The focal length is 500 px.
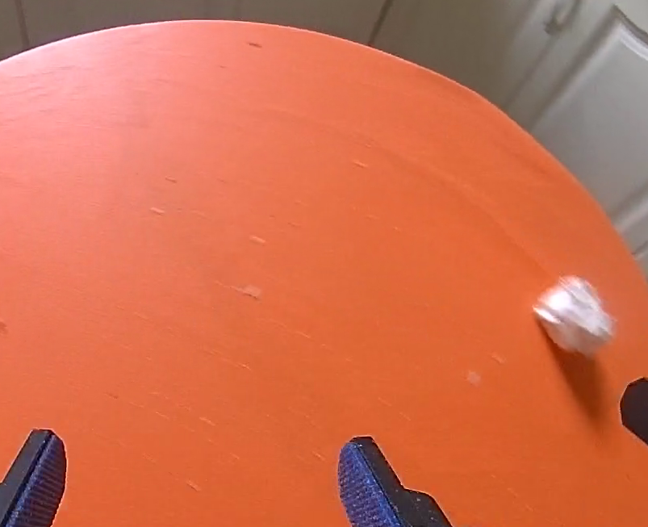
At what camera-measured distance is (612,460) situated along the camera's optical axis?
0.966 ft

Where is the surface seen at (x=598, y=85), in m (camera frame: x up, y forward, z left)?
(0.334, 0.825, -0.539)

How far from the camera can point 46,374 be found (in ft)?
0.674

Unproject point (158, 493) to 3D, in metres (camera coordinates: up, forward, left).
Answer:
(-0.100, 0.197, 0.069)

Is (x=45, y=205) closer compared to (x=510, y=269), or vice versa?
(x=45, y=205)

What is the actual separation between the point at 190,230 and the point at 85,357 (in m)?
0.092

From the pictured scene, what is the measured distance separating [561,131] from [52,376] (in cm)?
100.7

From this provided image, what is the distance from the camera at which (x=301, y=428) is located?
0.774 feet

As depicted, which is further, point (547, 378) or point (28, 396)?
point (547, 378)

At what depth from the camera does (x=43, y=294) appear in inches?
8.86

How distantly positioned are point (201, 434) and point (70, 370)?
0.069 meters

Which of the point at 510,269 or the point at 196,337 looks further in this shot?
the point at 510,269

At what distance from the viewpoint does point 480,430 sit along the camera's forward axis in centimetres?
26.9

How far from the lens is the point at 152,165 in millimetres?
287

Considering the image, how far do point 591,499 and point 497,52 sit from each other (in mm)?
980

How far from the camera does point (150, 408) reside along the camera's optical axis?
0.707 ft

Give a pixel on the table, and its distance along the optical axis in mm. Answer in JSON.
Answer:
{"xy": [158, 274], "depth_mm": 253}

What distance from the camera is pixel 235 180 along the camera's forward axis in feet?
0.985
